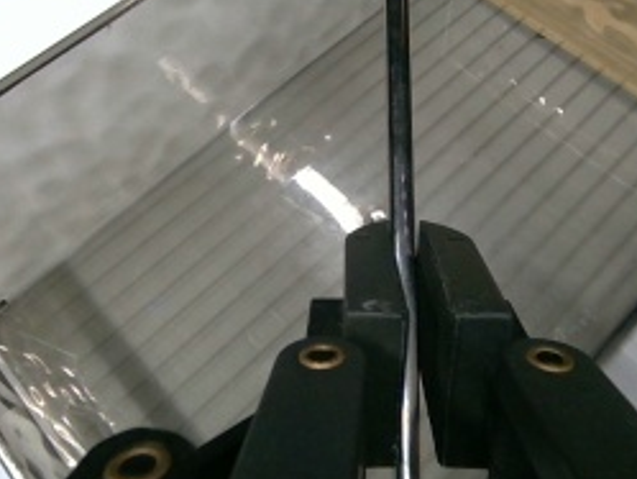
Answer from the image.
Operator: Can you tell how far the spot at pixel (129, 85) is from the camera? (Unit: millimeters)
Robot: 179 mm
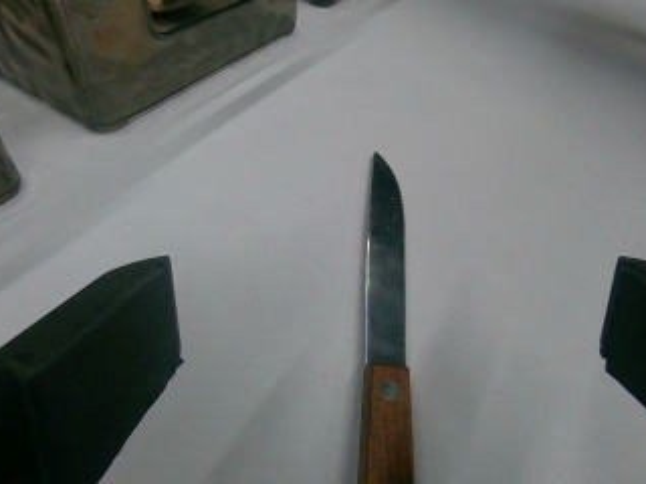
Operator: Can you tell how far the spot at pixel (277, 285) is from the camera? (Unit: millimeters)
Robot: 155 mm
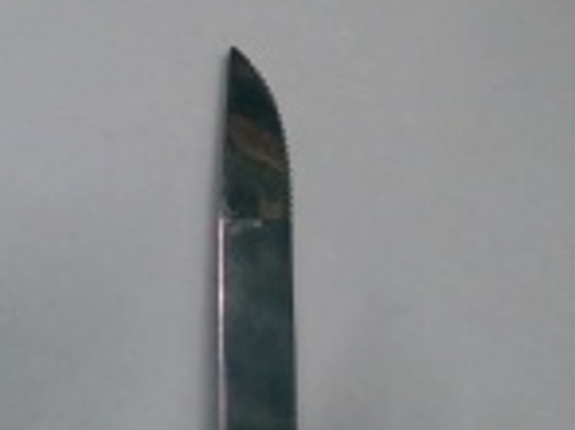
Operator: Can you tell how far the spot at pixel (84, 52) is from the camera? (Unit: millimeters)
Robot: 200 mm
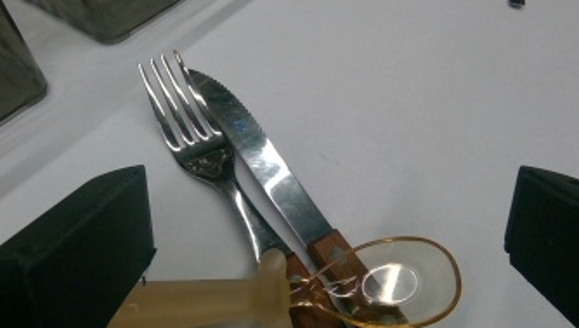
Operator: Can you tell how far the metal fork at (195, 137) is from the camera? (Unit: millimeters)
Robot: 163 mm
